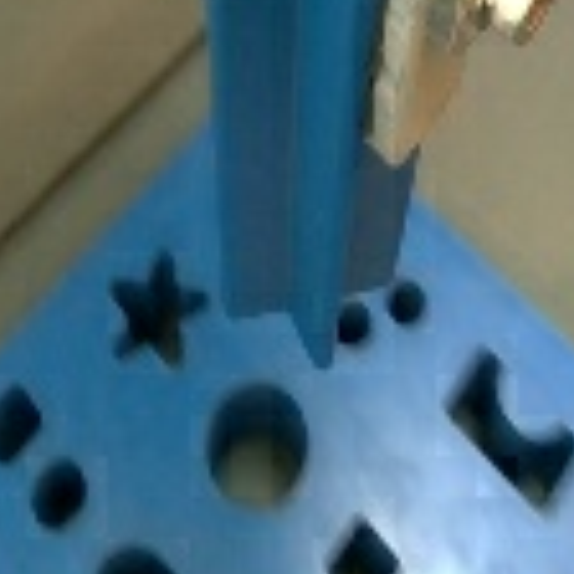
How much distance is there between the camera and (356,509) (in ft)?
1.115

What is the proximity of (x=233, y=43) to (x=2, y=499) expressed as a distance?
248 mm

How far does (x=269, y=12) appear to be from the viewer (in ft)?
0.435

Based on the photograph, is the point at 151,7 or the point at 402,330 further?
the point at 151,7

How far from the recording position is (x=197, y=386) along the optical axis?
0.358m

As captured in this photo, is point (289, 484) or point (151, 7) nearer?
point (289, 484)

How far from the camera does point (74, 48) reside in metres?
0.442

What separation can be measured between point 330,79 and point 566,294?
1.098 ft

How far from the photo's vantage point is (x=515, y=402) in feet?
1.176

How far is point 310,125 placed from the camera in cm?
14.4

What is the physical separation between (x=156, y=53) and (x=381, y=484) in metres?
0.241

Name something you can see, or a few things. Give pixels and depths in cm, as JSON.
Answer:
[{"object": "flat blue block", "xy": [151, 463], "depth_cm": 34.5}]

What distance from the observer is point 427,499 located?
1.122 feet

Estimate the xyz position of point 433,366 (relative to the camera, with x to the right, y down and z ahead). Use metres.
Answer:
(0.064, 0.026, 0.363)

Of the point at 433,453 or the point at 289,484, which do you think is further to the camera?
the point at 289,484

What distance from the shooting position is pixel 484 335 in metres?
0.369

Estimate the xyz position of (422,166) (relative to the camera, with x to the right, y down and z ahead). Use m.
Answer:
(0.078, -0.053, 0.461)

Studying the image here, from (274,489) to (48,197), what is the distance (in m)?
0.180
